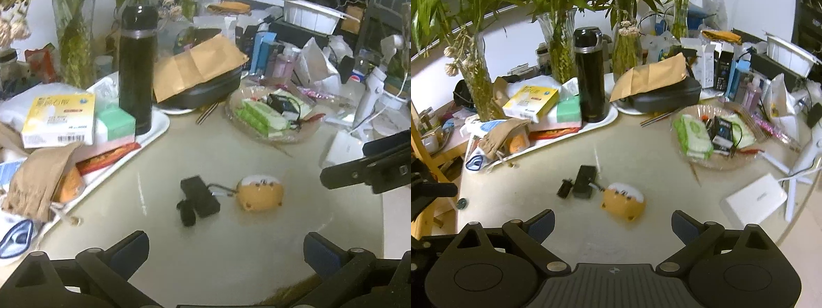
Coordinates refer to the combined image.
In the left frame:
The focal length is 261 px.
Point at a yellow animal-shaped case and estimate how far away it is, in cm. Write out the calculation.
Position in the image: (259, 193)
Edges: (236, 193), (283, 193)
Size in the image = 283 - 236 = 47 px
True size ≈ 6.9 cm
Distance from the camera = focal length * true size / size in the image = 261 * 6.9 / 47 = 38.3 cm
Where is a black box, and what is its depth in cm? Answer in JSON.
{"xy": [200, 195], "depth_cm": 37.0}
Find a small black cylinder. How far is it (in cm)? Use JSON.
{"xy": [187, 213], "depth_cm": 34.2}
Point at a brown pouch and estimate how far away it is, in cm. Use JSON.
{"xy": [38, 175], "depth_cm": 26.2}
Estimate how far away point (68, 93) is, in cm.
37.4
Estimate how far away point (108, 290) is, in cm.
6.8
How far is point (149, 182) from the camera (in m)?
0.392
